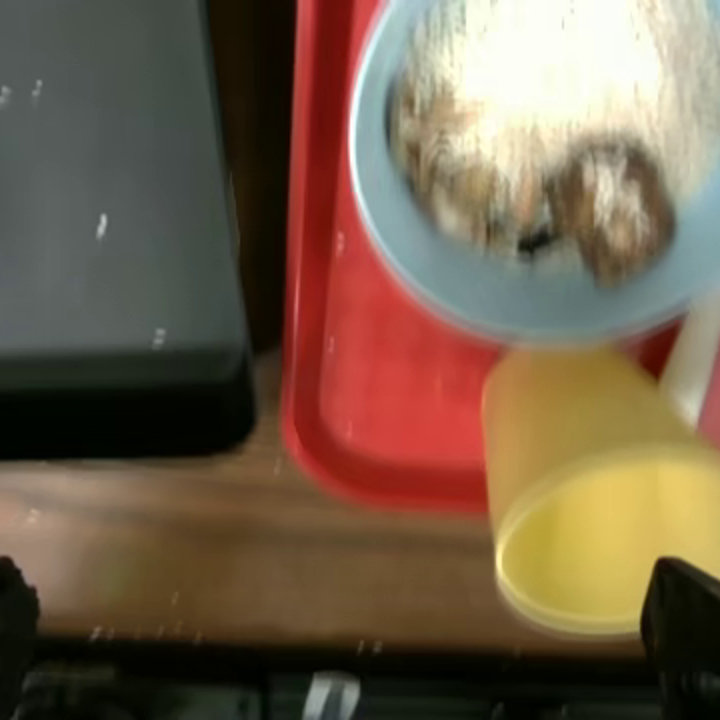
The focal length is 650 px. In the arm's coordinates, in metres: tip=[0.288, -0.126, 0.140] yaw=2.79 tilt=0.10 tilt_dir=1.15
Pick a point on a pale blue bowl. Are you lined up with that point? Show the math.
Pale blue bowl: at (523, 307)
Going straight down, the gripper lands at: (341, 230)
Gap right in the picture ≈ 0.056 m
Gap up in the picture ≈ -0.009 m
Picture right, in the arm's axes = (cos(yaw), sin(yaw)) = (cos(2.79), sin(2.79)) = (-0.939, 0.344)
Picture up, in the arm's axes = (-sin(yaw), cos(yaw)) = (-0.344, -0.939)
Move = gap right × picture right + gap up × picture up = 0.056 × (-0.939, 0.344) + (-0.009) × (-0.344, -0.939) = (-0.049, 0.028) m
Goal = tip + move = (0.288, -0.126) + (-0.049, 0.028) = (0.239, -0.098) m
Distance to move = √((-0.049)² + 0.028²) = 0.056 m
Lined up (within 0.02 m)? 0.056 ≥ 0.02, so no
